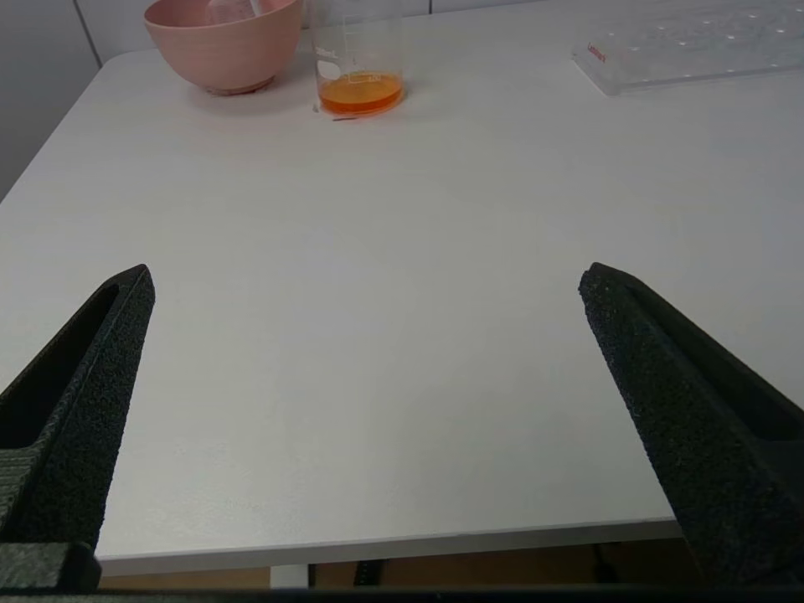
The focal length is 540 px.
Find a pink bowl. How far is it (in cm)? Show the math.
Position in the image: (230, 55)
Edges: (158, 47), (296, 47)
Size in pixels = 296 − 158 = 138 px
Real size ≈ 12.2 cm
Depth = focal length × real size ÷ size in pixels = 540 × 12.2 ÷ 138 = 47.7 cm
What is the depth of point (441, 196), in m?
0.355
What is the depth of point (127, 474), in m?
0.240
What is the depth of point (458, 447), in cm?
23.0
